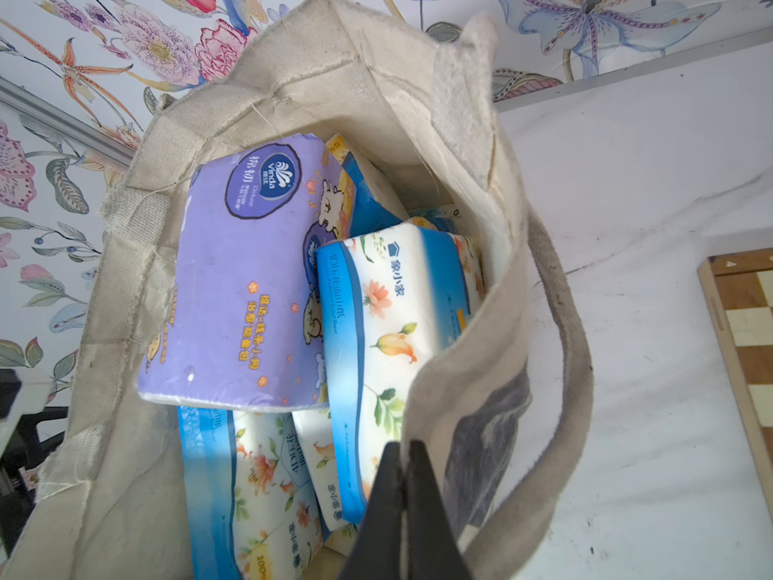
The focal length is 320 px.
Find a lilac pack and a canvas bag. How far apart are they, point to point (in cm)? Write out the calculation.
Lilac pack: pixel (234, 353), depth ≈ 15.3 cm
Canvas bag: pixel (340, 69), depth ≈ 16.8 cm
Offset in the image plane ≈ 14.2 cm
Depth offset = 16.8 − 15.3 = 1.5 cm
Total distance = √(offset in the image plane² + depth offset²) = √(14.2² + 1.5²) = 14.3 cm
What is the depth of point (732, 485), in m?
0.245
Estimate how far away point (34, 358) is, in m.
0.617
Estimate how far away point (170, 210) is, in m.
0.230
